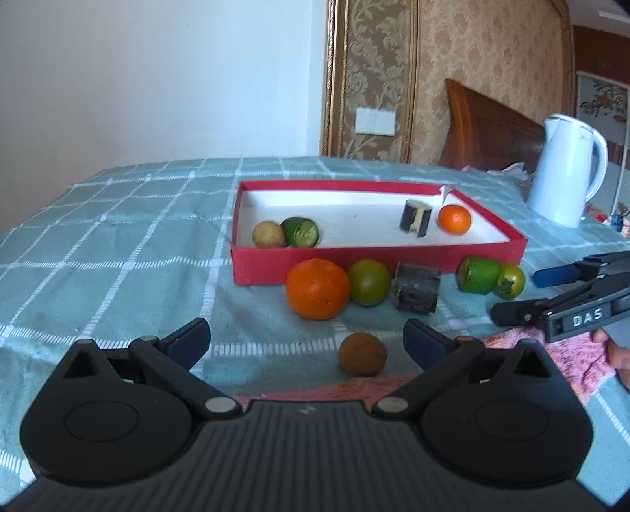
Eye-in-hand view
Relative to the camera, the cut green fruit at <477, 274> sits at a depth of 22cm.
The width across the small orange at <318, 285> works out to 4cm.
